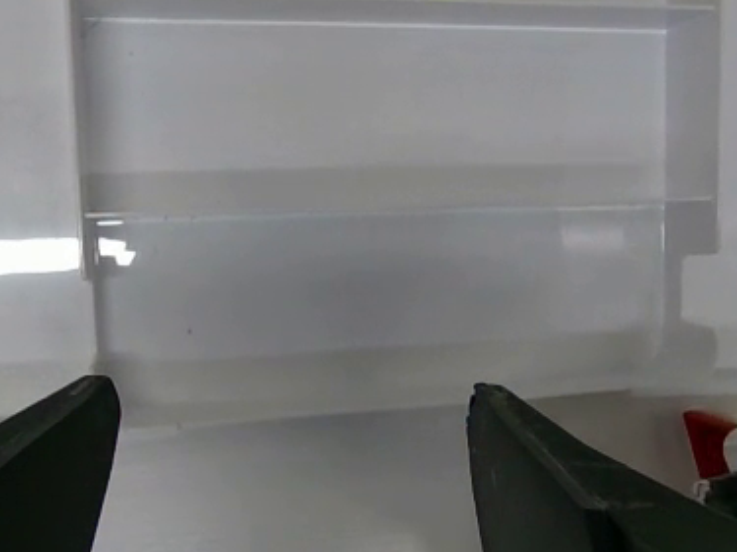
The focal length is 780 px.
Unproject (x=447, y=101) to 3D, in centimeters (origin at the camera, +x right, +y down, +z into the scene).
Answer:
(3.4, -7.6, 34.2)

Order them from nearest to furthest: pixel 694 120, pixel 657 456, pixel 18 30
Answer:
pixel 18 30
pixel 694 120
pixel 657 456

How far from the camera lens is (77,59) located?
11.79 inches

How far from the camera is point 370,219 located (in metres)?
0.337

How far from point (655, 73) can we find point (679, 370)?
0.138 metres

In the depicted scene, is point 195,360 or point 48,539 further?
point 195,360

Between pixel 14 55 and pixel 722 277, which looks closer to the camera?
pixel 14 55

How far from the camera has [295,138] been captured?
0.326m

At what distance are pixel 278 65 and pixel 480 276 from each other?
0.127 metres

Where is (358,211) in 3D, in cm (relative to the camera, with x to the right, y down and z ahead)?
(-0.5, -2.8, 33.4)

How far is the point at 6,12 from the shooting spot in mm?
295

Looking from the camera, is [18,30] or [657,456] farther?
[657,456]

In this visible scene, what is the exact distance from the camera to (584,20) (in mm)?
355

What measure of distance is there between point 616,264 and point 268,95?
0.583 ft

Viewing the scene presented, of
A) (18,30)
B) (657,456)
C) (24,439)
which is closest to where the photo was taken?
(24,439)

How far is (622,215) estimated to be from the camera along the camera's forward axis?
36.8 cm

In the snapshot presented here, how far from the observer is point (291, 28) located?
0.324 metres

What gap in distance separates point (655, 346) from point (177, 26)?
0.261m

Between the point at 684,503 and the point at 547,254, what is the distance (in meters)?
0.279

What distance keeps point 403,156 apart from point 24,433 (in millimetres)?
251

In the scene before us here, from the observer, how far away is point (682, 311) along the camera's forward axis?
38.1 cm

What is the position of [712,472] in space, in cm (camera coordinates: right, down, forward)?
(16.6, 9.6, 38.0)

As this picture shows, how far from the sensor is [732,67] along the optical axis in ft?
1.251
